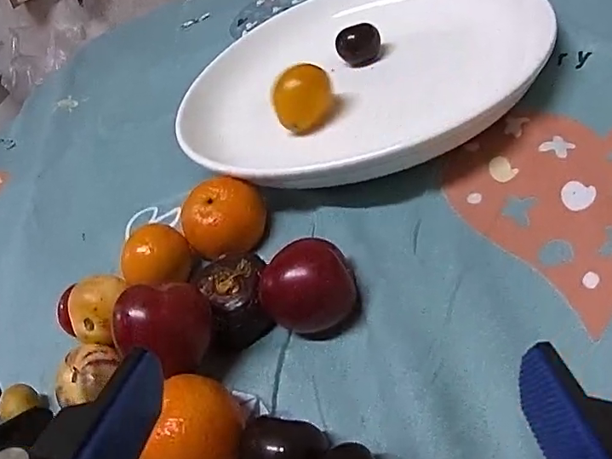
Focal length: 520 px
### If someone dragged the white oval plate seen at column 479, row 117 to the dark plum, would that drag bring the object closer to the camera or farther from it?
Farther.

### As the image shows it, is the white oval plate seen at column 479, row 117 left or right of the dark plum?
Right.

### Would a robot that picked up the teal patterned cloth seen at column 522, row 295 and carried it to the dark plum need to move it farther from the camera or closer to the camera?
Farther.

